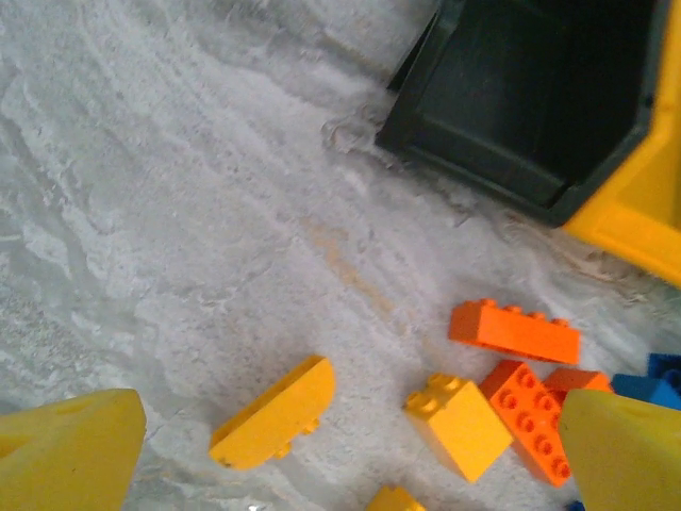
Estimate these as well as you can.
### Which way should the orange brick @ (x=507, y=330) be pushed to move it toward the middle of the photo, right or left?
left

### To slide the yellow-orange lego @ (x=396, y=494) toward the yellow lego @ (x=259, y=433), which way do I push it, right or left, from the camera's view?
left

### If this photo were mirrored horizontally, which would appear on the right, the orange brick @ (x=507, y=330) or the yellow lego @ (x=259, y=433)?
the yellow lego

